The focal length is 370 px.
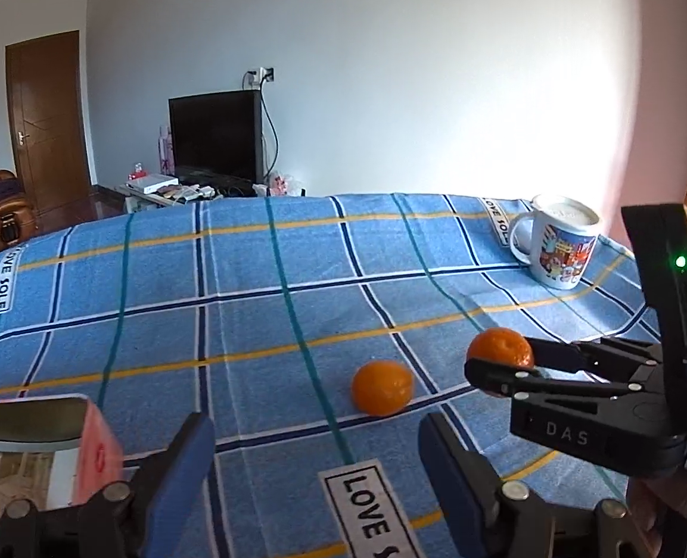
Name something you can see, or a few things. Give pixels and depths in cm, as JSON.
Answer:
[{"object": "printed mug", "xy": [561, 245], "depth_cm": 37.4}, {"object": "pink tin", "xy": [102, 454], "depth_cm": 14.2}]

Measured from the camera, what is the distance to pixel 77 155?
10.453 feet

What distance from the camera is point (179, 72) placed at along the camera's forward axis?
1.894 meters

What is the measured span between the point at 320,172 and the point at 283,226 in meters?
1.247

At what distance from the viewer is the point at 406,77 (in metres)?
1.157

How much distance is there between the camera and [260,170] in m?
1.545

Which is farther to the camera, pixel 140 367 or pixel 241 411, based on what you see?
pixel 140 367

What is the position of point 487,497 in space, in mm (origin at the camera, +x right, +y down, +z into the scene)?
(35, 49, 68)

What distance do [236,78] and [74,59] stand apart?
2975 mm

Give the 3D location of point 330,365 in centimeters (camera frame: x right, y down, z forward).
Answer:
(-0.9, 6.3, 26.0)

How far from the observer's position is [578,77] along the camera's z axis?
2.617 feet

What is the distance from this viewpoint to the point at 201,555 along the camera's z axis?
12.7cm

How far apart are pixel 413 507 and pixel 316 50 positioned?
159.2 centimetres

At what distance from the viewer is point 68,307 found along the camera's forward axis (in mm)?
276

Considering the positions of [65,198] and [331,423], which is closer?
[331,423]

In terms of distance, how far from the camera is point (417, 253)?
0.406 metres

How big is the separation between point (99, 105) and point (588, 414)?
422.0 centimetres

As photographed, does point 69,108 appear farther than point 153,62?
Yes
